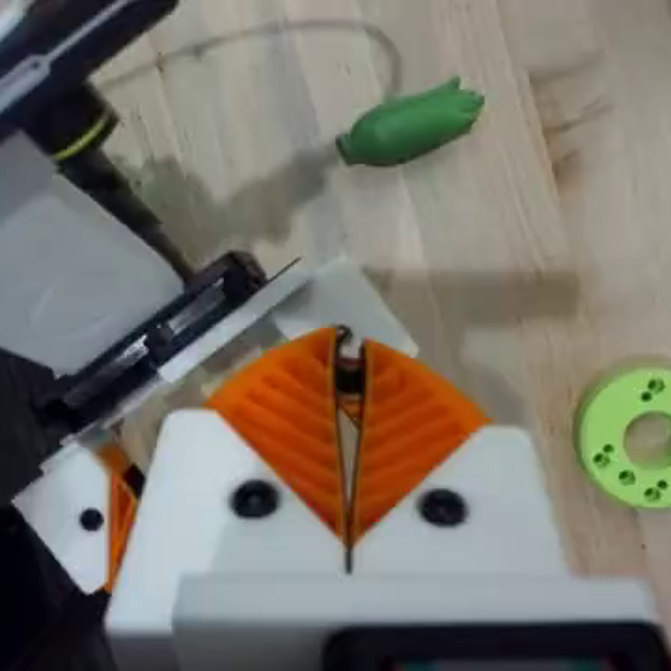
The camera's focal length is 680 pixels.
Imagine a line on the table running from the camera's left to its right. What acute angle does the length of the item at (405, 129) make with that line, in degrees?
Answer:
25
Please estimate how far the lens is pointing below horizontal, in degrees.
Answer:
83
